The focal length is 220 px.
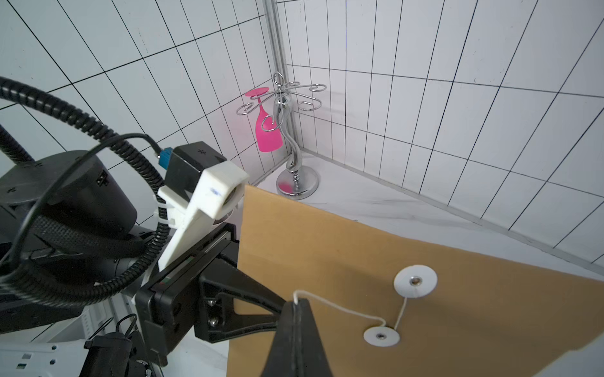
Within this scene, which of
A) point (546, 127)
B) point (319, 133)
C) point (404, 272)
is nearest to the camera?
point (404, 272)

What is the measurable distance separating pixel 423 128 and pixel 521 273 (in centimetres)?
50.5

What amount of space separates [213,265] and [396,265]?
0.440 ft

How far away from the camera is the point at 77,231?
15.3cm

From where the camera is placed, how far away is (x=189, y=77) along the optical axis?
22.93 inches

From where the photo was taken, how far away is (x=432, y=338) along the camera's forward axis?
0.494 ft

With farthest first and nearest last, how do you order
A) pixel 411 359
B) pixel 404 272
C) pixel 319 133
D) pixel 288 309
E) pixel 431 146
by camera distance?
pixel 319 133
pixel 431 146
pixel 411 359
pixel 404 272
pixel 288 309

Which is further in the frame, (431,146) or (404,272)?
(431,146)

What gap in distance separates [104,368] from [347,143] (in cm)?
74.6

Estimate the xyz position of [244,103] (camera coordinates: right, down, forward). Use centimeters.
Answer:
(-19.5, -26.5, 72.7)

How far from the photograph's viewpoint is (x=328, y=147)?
822mm

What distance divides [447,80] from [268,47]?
1.763 feet

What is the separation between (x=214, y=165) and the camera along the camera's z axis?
0.148m

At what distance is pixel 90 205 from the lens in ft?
0.513

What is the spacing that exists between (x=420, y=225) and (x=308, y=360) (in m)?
0.633

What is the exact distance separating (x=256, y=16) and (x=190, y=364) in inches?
33.56

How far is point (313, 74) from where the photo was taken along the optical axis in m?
0.702

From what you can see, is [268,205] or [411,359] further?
[411,359]

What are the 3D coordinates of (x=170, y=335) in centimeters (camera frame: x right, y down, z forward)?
(-9.7, 10.1, 15.6)

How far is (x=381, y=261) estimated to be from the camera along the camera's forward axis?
0.134 meters

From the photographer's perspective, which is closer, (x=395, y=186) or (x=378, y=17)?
(x=378, y=17)

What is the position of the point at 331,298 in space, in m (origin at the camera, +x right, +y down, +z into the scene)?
(0.021, 0.073, 0.154)

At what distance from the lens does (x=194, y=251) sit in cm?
17.4
